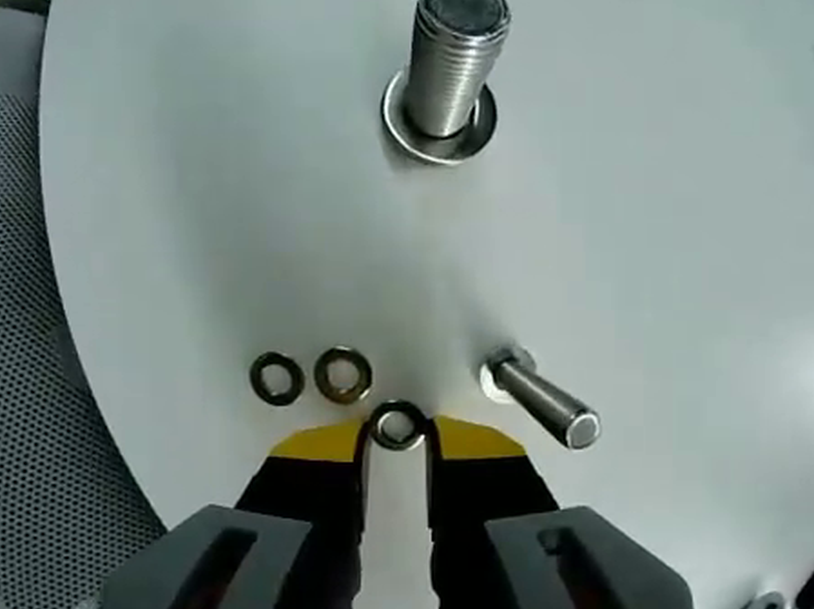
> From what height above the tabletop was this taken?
~12.7 centimeters
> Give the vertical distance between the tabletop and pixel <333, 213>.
~0.0 centimeters
